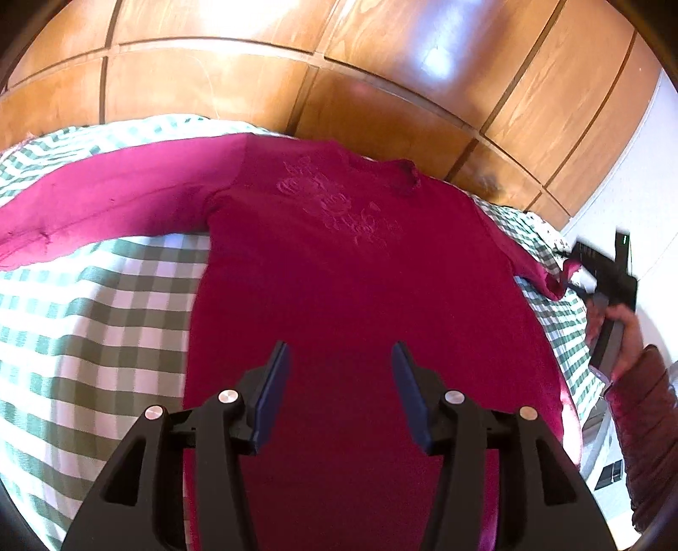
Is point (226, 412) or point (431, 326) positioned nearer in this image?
point (226, 412)

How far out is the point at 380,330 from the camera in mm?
180

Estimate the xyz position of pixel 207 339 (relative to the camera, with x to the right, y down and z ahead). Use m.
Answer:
(-0.074, 0.032, 0.130)

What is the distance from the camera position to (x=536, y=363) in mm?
236

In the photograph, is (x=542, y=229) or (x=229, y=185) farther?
(x=542, y=229)

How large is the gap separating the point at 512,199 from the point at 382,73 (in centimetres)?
54.9

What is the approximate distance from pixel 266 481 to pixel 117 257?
185mm

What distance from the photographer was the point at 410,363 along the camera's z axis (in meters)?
0.09

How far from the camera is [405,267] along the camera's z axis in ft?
0.76

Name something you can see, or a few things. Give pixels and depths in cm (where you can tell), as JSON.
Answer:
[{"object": "embroidered flowers", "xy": [335, 208], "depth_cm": 24.2}, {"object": "green-and-white checked bedspread", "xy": [98, 305]}, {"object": "neckline", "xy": [403, 174], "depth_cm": 35.7}, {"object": "wooden panelling", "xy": [382, 98], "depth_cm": 37.6}]

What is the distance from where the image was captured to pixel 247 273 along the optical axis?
0.16 meters

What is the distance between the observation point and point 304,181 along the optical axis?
0.821 ft

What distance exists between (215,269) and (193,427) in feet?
0.38

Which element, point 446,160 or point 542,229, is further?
point 542,229

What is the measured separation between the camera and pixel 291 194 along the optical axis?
22.9cm

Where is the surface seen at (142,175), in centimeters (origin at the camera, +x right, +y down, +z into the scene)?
(-18.0, -9.8, 17.4)

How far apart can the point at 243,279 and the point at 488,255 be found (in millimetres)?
320

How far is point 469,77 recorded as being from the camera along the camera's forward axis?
13.20 inches
